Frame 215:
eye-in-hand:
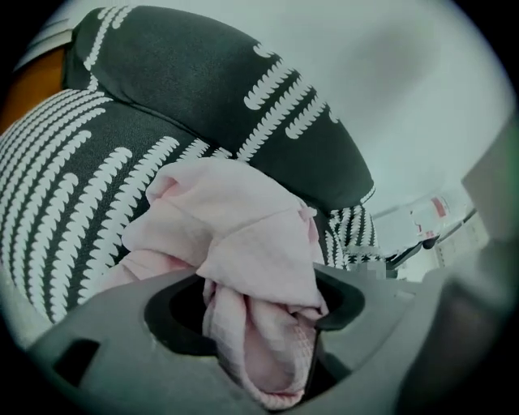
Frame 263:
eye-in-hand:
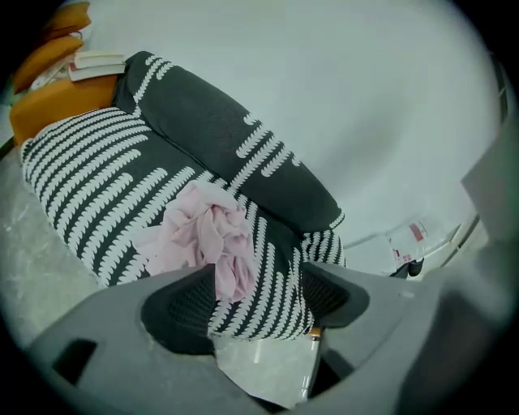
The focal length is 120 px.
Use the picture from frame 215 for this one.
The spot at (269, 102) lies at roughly 25 centimetres from the camera.
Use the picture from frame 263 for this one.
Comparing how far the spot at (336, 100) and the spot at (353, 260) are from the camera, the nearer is the spot at (336, 100).
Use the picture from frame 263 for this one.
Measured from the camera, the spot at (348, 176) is 55 centimetres away.
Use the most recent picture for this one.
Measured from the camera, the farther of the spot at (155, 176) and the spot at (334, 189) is the spot at (334, 189).
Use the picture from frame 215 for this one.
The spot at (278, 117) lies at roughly 28 centimetres from the camera.
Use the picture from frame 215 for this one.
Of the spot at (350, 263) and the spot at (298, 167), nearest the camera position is the spot at (298, 167).
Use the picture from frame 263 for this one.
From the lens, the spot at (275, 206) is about 62 centimetres away.
